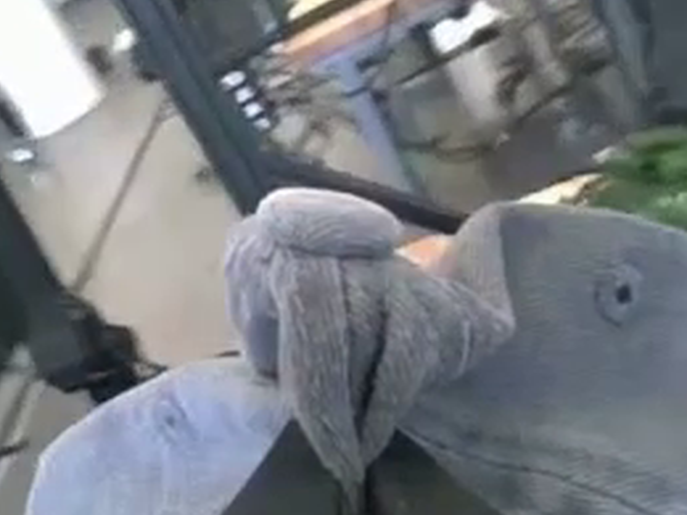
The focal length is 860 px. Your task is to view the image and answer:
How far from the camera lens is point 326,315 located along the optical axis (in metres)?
0.101

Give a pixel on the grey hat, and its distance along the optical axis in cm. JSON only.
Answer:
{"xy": [331, 344], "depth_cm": 9.9}

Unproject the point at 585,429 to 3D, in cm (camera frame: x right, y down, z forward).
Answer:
(3.1, 2.3, 11.5)

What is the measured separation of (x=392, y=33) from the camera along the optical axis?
2.002 m

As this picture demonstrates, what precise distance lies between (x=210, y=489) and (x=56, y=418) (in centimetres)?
305.2

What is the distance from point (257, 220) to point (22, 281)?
2.447 ft

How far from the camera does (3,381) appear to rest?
342.0 centimetres

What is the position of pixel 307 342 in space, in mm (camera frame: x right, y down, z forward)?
(-4, 10, 99)

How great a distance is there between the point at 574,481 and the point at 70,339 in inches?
29.94

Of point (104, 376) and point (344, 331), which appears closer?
point (344, 331)

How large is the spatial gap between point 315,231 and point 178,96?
641 mm

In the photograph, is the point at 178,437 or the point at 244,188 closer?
the point at 178,437

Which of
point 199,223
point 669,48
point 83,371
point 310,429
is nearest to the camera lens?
point 310,429

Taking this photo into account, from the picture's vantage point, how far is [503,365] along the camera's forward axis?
0.117m

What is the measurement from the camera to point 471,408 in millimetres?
114

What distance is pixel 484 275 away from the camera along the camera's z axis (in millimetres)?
116

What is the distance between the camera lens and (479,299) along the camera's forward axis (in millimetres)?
112

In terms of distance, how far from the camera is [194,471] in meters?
0.112
